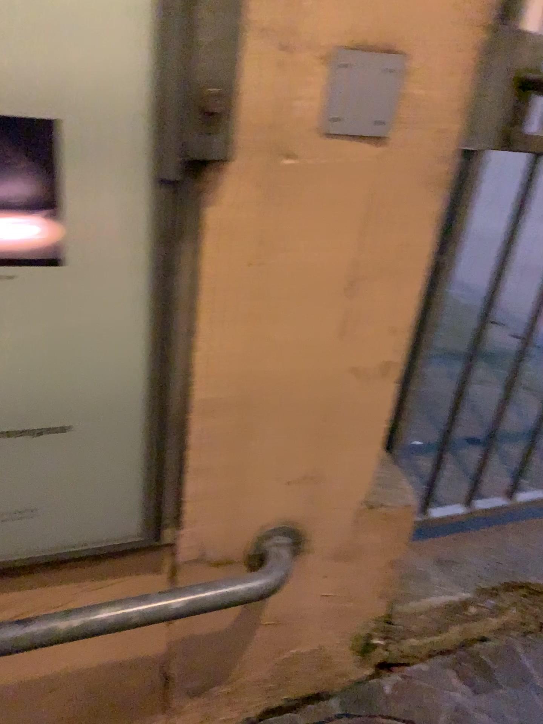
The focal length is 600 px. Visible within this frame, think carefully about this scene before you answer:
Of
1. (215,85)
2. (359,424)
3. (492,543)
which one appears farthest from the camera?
(492,543)

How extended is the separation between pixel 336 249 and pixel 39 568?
63 cm

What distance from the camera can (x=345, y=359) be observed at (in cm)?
87

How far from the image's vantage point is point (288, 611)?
1.12 m

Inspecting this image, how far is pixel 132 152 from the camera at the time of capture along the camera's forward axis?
63 cm

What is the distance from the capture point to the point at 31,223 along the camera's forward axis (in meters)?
0.78

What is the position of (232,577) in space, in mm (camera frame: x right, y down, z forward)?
(-60, 345, 933)

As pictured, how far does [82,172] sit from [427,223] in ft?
1.44

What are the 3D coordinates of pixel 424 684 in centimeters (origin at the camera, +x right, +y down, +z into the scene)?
(34, 73, 132)

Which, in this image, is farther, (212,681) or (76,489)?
(212,681)

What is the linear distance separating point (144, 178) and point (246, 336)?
0.80ft

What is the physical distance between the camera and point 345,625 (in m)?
1.21

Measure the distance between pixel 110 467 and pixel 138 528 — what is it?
13 cm

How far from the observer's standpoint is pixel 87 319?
71 centimetres

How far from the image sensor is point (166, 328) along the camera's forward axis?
29.8 inches

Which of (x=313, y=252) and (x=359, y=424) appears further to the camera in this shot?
(x=359, y=424)

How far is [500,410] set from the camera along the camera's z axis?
203 centimetres

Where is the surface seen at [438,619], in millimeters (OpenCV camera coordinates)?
(375, 592, 1345)

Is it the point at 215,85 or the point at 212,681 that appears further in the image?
the point at 212,681

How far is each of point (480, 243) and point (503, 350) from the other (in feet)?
1.89

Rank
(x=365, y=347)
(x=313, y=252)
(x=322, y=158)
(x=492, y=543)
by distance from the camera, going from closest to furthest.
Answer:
(x=322, y=158), (x=313, y=252), (x=365, y=347), (x=492, y=543)

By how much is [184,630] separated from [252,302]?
2.05ft

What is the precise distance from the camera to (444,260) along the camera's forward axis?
114 centimetres
